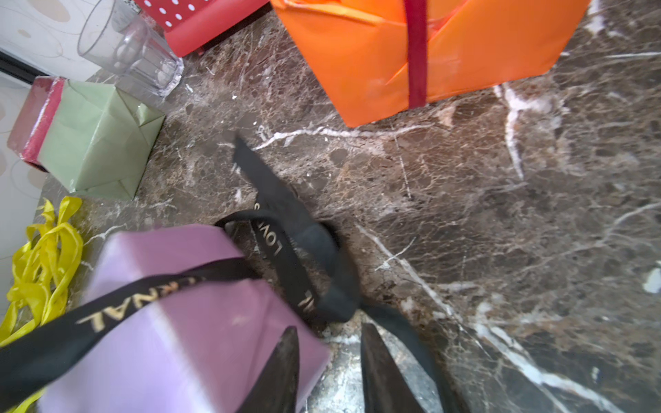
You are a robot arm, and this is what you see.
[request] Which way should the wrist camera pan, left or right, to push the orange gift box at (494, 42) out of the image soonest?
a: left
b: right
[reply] a
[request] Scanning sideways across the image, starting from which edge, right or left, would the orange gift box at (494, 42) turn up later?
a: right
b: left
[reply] b
